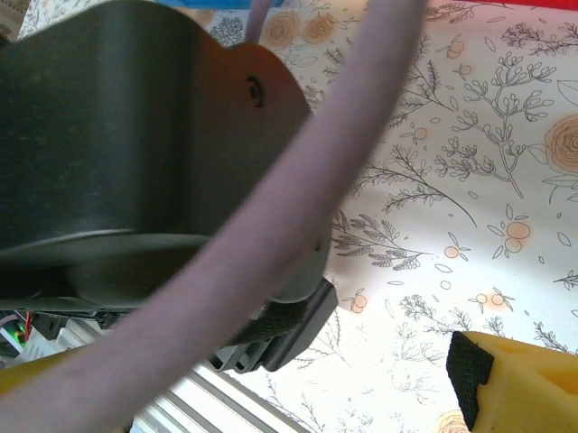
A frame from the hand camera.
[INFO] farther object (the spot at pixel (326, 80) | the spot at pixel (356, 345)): spot at pixel (326, 80)
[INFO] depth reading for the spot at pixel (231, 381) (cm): 30
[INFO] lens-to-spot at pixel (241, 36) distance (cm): 35
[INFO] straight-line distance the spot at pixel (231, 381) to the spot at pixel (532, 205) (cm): 26
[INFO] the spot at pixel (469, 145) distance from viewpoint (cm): 25
